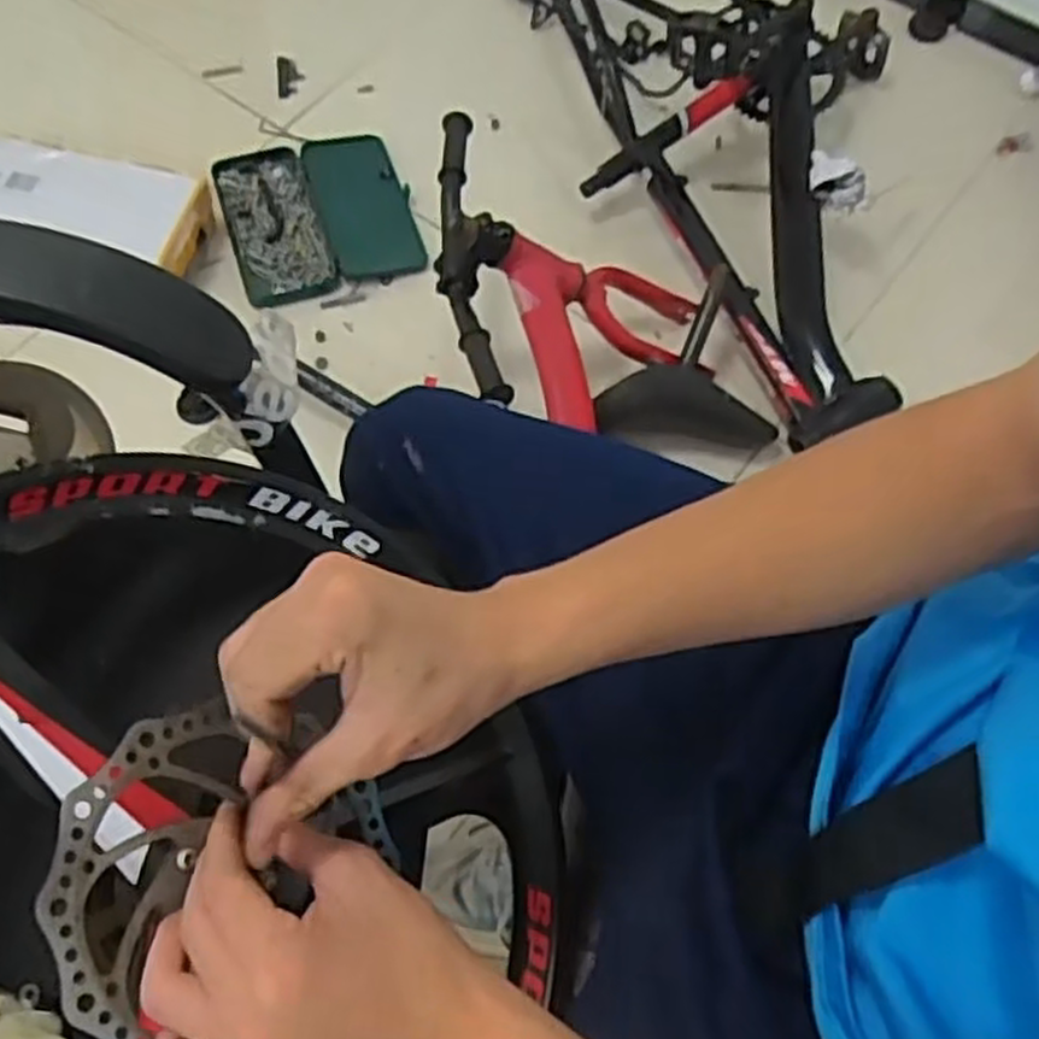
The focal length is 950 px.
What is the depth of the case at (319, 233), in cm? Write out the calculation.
Endpoints: (227, 236), (409, 195)
True size ≈ 25.2 cm
Apparent size = √((409 − 227)² + (236 − 195)²) = 187 px
Distance from the camera = focal length × true size / apparent size = 950 × 25.2 / 187 = 128.0 cm
